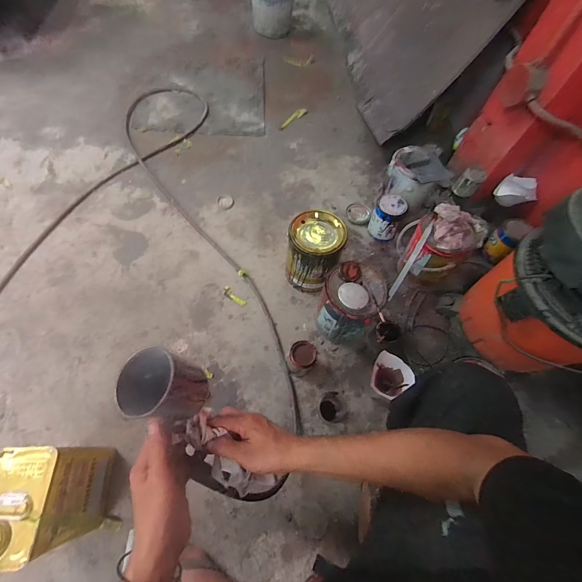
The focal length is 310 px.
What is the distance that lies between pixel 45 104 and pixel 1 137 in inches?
9.64

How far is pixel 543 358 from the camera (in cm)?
72.4

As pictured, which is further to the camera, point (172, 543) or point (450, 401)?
point (450, 401)

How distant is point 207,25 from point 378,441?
2249mm

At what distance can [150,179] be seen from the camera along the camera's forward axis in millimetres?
1168

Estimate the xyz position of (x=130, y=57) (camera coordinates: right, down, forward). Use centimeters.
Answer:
(-80.6, -117.5, 155.5)

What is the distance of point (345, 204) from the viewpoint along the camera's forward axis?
1190 millimetres

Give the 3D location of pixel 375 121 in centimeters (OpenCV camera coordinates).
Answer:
(38.0, -76.1, 138.6)

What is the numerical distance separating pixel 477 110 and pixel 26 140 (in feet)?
5.715

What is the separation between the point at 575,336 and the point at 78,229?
1380mm

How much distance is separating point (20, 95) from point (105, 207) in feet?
2.606

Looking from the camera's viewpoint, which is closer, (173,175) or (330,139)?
(173,175)

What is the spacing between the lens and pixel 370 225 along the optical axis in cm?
110.5

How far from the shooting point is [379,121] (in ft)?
4.473

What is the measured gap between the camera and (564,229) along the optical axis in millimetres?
642

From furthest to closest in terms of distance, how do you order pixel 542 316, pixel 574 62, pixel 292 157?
pixel 292 157
pixel 574 62
pixel 542 316

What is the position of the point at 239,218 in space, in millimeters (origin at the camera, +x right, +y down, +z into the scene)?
(-183, -257, 1100)

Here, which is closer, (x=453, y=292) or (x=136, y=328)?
(x=136, y=328)

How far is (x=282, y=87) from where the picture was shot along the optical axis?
5.323ft

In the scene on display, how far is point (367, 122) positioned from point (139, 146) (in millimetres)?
999

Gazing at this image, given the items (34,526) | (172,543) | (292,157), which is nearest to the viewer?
(172,543)

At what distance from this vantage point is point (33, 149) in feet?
3.942

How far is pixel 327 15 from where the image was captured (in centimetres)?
195.9
